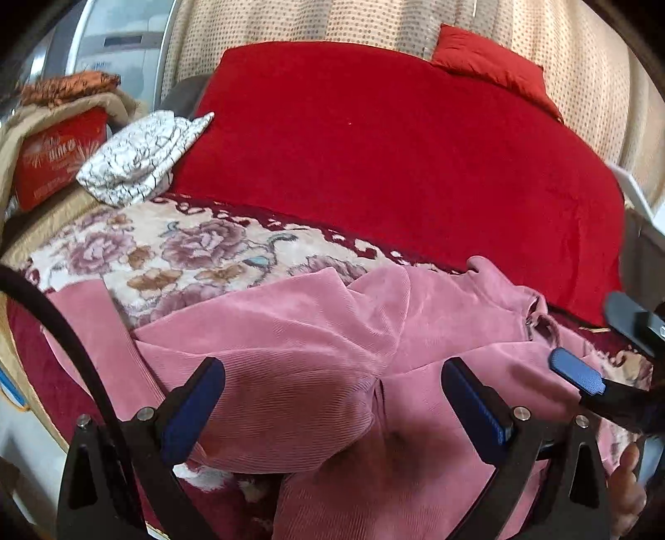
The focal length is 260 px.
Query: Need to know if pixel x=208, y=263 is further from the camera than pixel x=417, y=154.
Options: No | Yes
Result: No
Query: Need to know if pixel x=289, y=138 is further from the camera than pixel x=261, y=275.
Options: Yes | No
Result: Yes
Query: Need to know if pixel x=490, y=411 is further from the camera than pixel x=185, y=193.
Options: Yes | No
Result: No
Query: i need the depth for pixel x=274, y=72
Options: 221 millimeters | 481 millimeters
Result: 481 millimeters
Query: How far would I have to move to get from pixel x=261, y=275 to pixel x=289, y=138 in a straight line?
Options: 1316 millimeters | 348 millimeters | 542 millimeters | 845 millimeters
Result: 348 millimeters
